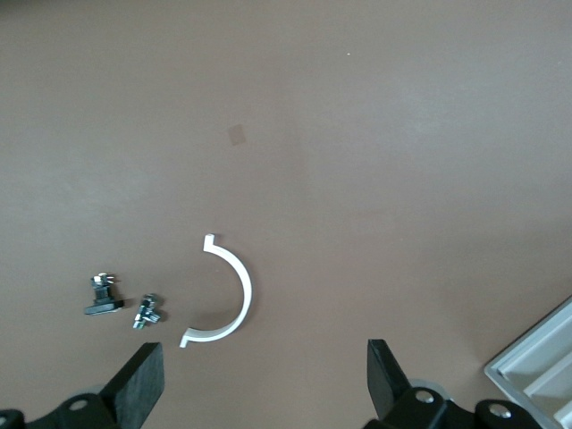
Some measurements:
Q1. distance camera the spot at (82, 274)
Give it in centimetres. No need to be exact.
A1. 59 centimetres

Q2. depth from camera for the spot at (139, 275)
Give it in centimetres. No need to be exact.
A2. 58 centimetres

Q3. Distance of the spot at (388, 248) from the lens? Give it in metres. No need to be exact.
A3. 0.56 metres

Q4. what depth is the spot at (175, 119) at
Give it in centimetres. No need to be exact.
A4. 56 centimetres

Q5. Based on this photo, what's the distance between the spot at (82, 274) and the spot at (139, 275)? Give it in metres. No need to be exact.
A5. 0.10 metres

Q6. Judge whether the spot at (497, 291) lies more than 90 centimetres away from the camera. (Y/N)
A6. N

